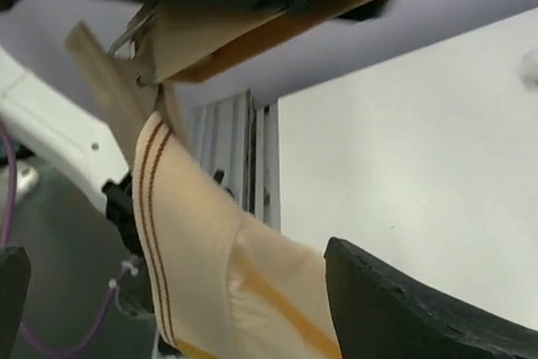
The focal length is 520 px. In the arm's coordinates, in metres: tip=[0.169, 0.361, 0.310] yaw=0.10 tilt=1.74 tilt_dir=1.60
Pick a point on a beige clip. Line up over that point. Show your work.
Beige clip: pixel (126, 92)
Where the gripper would land: (186, 269)
Offset right in the image ≈ 0.003 m
Offset up in the image ≈ 0.030 m
Image right, in the arm's axes = (cos(yaw), sin(yaw)) = (cos(0.10), sin(0.10)) = (0.995, 0.100)
Image up, in the arm's axes = (-sin(yaw), cos(yaw)) = (-0.100, 0.995)
Move = offset right × image right + offset up × image up = 0.003 × (0.995, 0.100) + 0.030 × (-0.100, 0.995) = (0.000, 0.030) m
New position = tip + move = (0.169, 0.361) + (0.000, 0.030) = (0.169, 0.391) m
Distance to move = √(0.000² + 0.030²) = 0.030 m
Lined up to begin with (within 0.02 m)? 0.030 ≥ 0.02, so no
